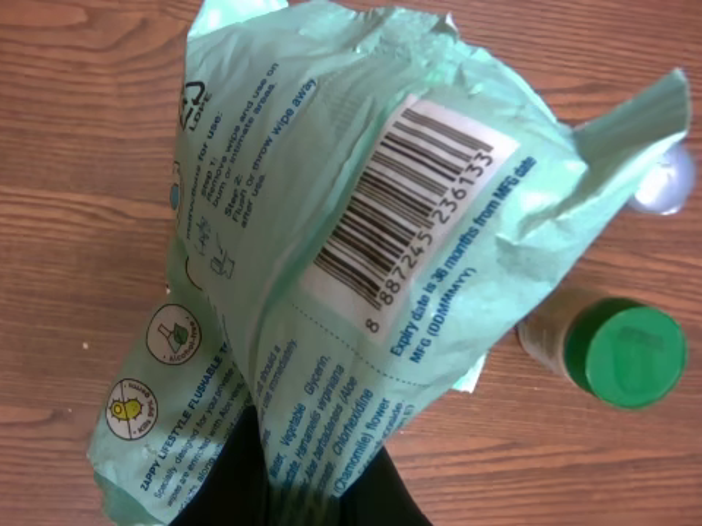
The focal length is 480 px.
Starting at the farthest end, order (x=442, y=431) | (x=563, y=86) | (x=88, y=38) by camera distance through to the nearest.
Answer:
(x=442, y=431)
(x=563, y=86)
(x=88, y=38)

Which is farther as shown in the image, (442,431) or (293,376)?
(442,431)

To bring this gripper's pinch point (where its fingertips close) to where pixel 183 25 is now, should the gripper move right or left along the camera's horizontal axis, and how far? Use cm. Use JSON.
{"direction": "left", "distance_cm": 10.3}

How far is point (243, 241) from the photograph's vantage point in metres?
0.074

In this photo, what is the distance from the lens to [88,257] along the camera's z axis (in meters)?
0.319

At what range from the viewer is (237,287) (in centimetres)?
7.5

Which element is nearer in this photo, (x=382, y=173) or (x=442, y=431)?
(x=382, y=173)

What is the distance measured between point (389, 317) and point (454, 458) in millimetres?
370

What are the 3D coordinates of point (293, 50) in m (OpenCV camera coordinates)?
(-0.010, -0.035, 0.077)

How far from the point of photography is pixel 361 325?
6.3 centimetres

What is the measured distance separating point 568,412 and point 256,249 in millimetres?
399

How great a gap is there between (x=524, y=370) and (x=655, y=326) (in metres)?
0.108

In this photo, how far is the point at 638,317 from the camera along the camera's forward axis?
0.302 m

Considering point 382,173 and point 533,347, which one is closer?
point 382,173

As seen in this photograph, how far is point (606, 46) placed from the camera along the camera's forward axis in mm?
360

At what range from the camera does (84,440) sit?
338 mm

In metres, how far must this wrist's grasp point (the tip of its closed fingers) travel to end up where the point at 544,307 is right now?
0.295

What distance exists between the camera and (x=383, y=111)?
0.066m

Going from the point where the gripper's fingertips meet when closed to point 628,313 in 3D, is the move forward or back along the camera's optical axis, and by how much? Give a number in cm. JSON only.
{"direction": "forward", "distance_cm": 20.5}

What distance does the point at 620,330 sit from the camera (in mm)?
302

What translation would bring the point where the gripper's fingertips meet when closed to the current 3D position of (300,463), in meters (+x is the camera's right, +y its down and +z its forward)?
(0.003, -0.005, -0.028)

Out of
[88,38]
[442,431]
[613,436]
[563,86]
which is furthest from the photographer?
[613,436]

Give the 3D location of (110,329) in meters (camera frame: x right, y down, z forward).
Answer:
(-0.175, 0.048, 0.329)

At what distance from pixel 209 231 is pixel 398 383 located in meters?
0.041

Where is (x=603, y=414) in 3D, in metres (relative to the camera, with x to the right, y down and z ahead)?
(0.205, 0.124, 0.407)

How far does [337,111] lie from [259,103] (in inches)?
0.57

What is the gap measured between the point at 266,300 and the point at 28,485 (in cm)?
38.8
